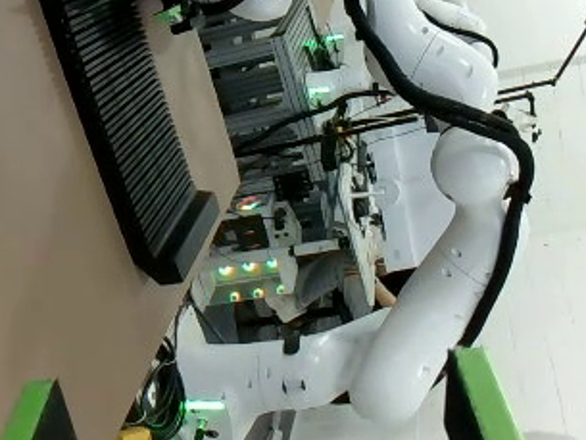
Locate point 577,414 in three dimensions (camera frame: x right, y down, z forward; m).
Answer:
(1.621, 1.105, 3.643)

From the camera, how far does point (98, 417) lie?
0.617m

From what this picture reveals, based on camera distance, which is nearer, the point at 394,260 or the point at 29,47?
the point at 29,47

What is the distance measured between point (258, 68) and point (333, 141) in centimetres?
41.4

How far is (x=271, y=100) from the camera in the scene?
266.8 centimetres

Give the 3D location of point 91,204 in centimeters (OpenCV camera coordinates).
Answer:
(-19.8, -1.4, 66.6)

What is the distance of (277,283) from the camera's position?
3106mm

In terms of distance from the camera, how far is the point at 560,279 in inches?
184.22

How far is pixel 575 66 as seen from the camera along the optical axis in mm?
4352

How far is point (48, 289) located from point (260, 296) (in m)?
2.675

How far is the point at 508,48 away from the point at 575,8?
1.743 ft

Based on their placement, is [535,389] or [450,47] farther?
[535,389]

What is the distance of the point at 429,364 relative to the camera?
0.973m

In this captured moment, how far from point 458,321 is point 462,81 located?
13.01 inches

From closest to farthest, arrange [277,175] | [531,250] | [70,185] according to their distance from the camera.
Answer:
1. [70,185]
2. [277,175]
3. [531,250]

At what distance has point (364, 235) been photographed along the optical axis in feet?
9.596

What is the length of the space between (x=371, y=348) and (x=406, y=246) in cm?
178.6

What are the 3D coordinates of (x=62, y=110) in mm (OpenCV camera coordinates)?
(-221, -105, 639)

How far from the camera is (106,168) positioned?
0.694 metres

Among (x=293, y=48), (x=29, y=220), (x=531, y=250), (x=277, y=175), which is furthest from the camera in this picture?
(x=531, y=250)

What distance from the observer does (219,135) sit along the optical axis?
42.17 inches

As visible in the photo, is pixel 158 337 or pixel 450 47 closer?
pixel 158 337

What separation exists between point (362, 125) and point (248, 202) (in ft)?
1.920
